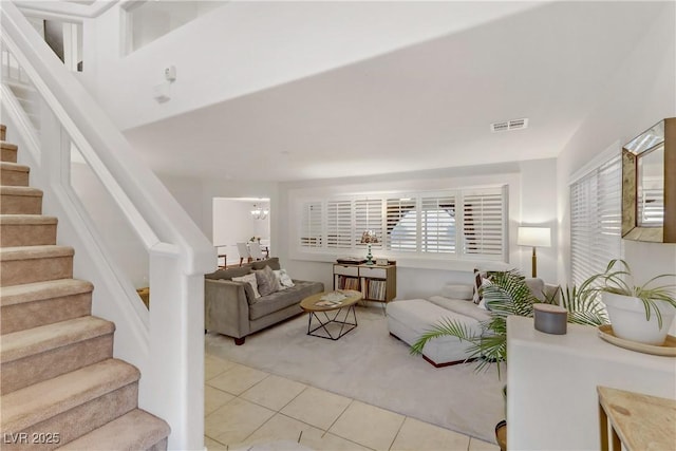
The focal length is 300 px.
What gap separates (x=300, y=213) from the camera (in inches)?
244

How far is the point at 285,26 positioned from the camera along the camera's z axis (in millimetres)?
1849

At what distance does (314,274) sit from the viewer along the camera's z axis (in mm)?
6090

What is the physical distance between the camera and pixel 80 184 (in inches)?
162

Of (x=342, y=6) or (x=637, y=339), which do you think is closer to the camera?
(x=637, y=339)

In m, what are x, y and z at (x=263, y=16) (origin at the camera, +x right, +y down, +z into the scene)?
(-0.48, -1.34, 1.92)

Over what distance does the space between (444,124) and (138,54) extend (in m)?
2.72

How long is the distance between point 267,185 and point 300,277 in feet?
6.78

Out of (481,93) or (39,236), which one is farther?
(481,93)

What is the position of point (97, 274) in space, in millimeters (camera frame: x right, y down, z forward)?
(-1183, 239, 1474)

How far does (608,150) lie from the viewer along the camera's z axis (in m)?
1.88

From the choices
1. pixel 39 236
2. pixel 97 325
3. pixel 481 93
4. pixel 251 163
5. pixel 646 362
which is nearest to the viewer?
pixel 646 362

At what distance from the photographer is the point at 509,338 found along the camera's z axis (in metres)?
1.27

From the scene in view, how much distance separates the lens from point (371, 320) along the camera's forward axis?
459cm

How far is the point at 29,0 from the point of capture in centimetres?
272

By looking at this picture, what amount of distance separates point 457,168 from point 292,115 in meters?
3.16

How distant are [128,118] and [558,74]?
3.35m

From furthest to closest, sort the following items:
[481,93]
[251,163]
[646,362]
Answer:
[251,163] → [481,93] → [646,362]

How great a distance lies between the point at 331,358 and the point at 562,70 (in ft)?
10.2

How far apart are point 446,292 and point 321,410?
8.67 ft

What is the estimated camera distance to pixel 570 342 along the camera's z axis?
1188mm

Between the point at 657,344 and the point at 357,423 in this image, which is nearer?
the point at 657,344

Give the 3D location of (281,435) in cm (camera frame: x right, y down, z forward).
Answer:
(-39, 145, 206)
